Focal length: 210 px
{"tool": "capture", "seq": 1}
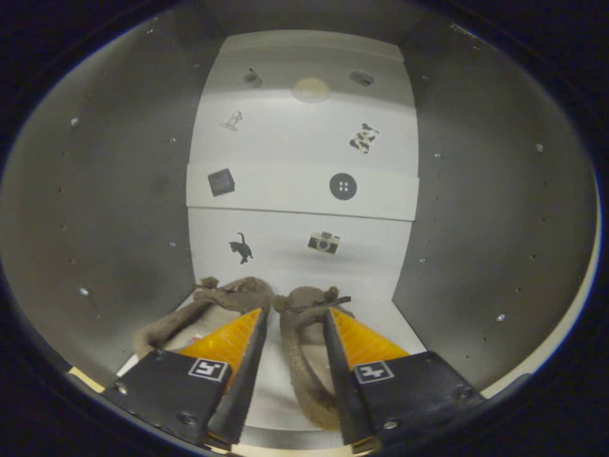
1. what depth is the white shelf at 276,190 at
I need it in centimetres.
27 cm
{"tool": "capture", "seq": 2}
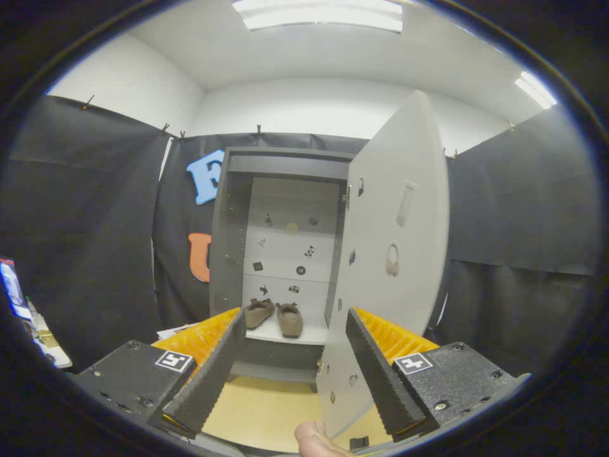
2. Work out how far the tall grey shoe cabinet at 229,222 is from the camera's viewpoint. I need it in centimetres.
61 cm
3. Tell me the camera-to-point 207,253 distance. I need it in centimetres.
98 cm
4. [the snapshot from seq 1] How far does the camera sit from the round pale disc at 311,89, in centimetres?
24 cm
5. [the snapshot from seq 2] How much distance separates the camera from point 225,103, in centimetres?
144 cm
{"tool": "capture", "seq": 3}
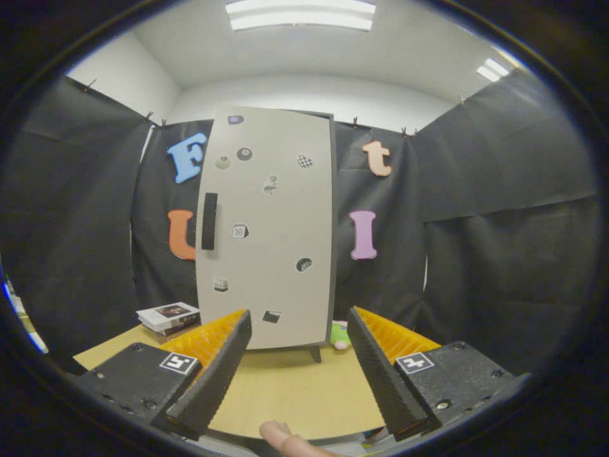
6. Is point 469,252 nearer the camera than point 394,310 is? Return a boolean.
true
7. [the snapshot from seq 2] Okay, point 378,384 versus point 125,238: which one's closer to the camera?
point 378,384
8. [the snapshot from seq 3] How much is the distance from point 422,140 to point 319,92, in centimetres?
89 cm
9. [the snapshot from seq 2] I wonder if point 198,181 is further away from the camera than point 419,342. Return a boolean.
true
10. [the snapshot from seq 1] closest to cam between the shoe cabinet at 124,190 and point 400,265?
the shoe cabinet at 124,190
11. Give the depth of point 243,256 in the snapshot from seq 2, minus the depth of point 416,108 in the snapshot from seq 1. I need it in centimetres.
55 cm
